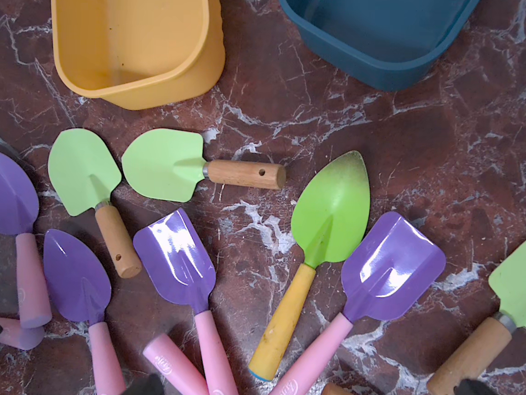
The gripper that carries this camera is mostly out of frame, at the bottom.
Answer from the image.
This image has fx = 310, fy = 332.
(1) Horizontal alignment with the yellow handle at (277, 334) requires moving which way, left or right?
Solution: Left, I think.
(2) What's the sideways correction so the jaws line up with the purple shovel at (394, 265)?
Solution: About 79 millimetres to the right.
(3) How much approach distance remains between the fingertips and the yellow handle at (277, 334)?
Solution: The yellow handle at (277, 334): 143 millimetres.
(4) What's the distance to the purple shovel at (394, 265) from the camera position?
Solution: About 286 millimetres.
